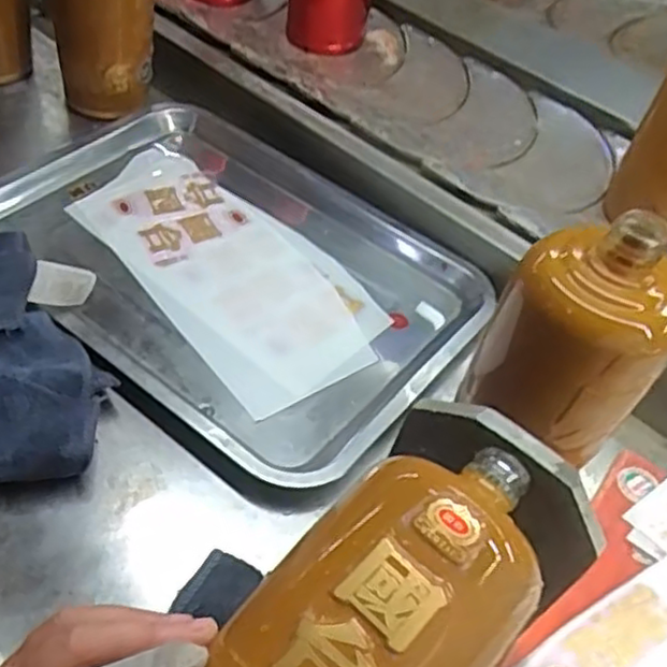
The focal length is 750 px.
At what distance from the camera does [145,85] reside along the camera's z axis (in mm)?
690

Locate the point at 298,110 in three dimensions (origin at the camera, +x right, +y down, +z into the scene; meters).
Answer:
(-0.033, -0.190, 0.648)

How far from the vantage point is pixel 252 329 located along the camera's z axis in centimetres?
53.4

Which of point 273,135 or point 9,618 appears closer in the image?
point 9,618

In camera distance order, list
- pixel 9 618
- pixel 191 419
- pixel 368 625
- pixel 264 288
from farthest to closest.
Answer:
1. pixel 264 288
2. pixel 191 419
3. pixel 9 618
4. pixel 368 625

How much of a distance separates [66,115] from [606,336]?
0.519 m

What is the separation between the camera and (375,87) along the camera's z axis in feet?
2.397

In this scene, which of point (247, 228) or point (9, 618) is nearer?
point (9, 618)

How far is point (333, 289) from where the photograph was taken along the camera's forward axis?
570 millimetres

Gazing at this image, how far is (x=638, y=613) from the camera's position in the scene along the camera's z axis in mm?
427

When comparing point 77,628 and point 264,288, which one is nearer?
point 77,628

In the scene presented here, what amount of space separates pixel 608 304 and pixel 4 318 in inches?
13.03

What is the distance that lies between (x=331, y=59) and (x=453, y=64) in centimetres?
12.1

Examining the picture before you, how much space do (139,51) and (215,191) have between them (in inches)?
5.68

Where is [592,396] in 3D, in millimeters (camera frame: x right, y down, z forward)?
(126, 32, 386)

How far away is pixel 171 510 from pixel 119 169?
0.328 metres

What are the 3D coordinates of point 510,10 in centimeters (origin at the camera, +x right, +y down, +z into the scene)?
(19.1, -35.6, 87.3)

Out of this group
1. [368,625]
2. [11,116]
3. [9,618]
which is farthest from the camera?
[11,116]

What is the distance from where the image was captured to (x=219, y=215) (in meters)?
0.603

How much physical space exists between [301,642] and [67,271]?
1.004 ft

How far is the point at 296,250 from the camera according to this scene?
1.952ft

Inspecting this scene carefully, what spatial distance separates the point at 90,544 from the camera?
0.394m

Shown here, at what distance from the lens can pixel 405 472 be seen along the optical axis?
30.1cm
